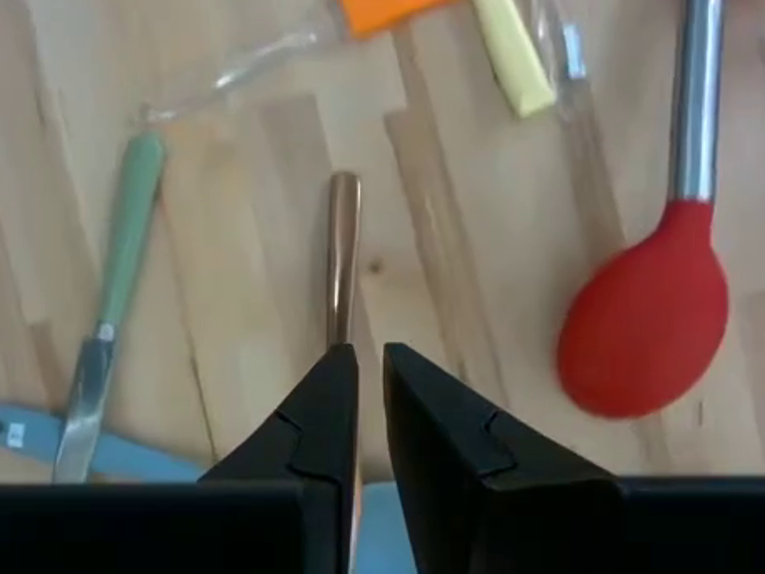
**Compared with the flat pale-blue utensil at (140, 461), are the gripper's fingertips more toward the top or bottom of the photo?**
top

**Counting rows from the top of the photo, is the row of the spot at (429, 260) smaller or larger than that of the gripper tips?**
smaller

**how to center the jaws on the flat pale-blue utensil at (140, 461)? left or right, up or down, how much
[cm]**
10.7 left / 13.0 down

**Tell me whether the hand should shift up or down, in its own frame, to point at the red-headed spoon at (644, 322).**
down

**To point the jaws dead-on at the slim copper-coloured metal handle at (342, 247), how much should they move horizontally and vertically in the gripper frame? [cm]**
0.3 left / 2.5 down

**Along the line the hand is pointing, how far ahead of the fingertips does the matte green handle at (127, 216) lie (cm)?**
17.0

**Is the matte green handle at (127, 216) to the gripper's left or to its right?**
left

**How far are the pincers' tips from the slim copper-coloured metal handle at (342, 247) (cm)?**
16.6

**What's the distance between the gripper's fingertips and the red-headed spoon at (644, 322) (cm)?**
19.0

